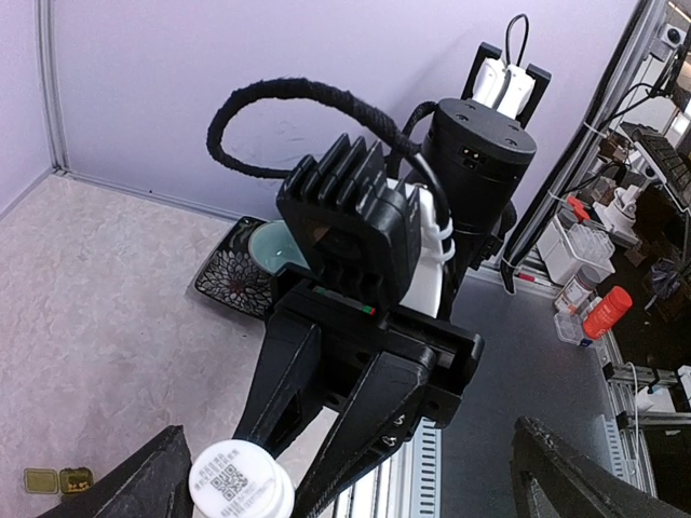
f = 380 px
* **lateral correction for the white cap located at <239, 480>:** Left
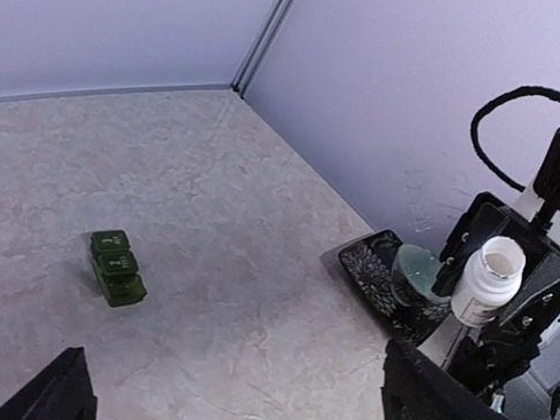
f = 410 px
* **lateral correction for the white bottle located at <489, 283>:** Right
